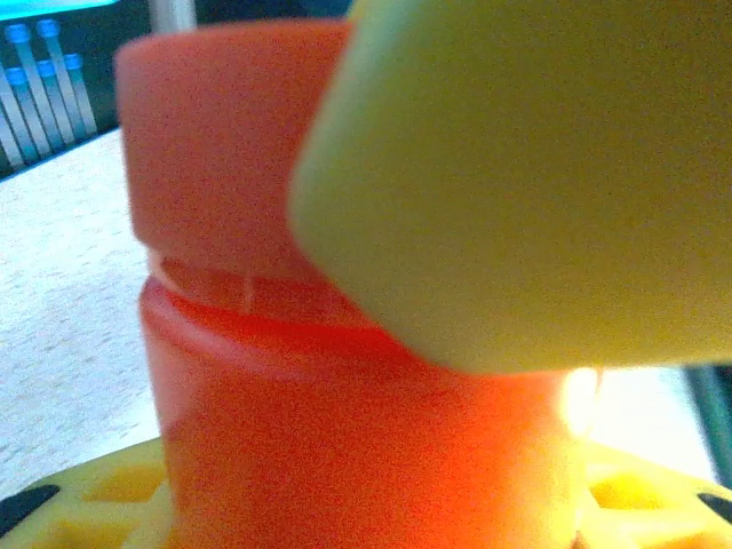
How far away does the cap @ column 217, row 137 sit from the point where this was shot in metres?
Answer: 0.042 m.
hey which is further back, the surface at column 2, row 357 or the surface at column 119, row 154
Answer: The surface at column 119, row 154.
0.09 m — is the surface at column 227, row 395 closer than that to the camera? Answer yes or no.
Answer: Yes.
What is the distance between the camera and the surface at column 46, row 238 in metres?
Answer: 0.411 m.
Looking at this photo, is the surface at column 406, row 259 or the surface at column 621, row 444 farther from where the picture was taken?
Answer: The surface at column 621, row 444.
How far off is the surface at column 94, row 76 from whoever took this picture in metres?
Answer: 0.573 m.
